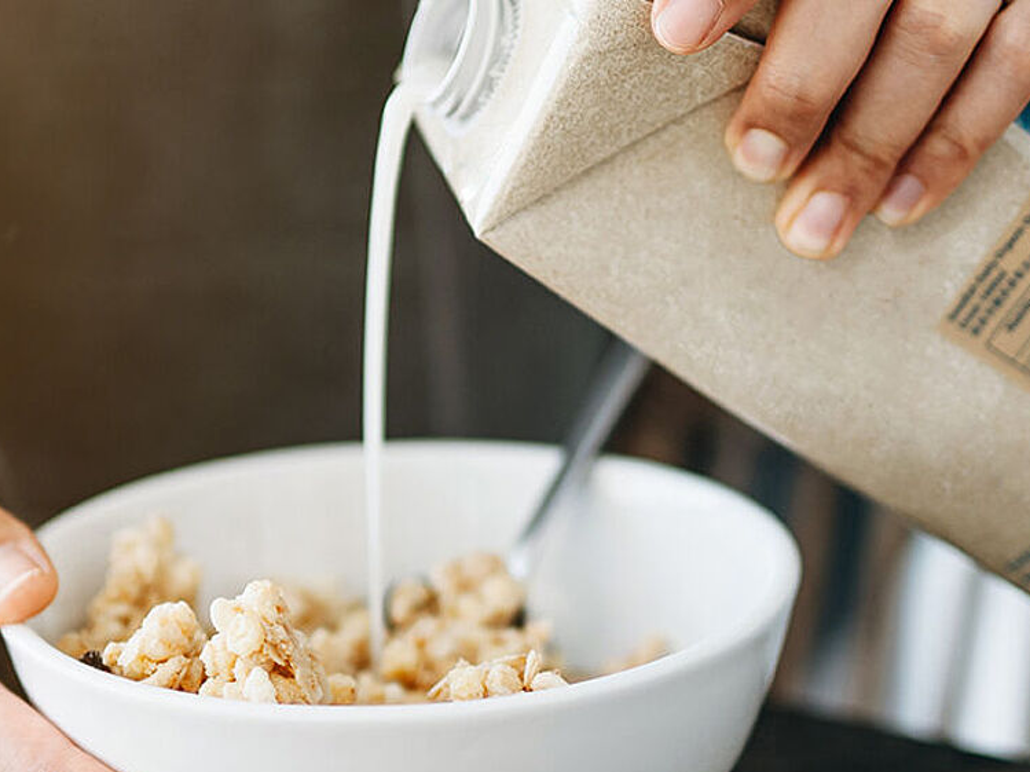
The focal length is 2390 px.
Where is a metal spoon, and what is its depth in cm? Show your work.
Location: (578, 450)
Opposite edges: (508, 569), (636, 347)
Span in the image = √((636 - 508)² + (569 - 347)²) = 256 px
Real span ≈ 5.7 cm
Depth = focal length × real span / span in the image = 2390 × 5.7 / 256 = 53.2 cm
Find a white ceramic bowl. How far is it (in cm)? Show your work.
Location: (446, 757)
Opposite edges: (13, 657), (773, 674)
Span in the image = √((773 - 13)² + (674 - 657)²) = 760 px
Real span ≈ 13.6 cm
Depth = focal length × real span / span in the image = 2390 × 13.6 / 760 = 42.8 cm
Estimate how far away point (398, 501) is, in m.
0.547
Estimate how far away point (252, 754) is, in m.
0.408
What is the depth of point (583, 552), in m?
0.541
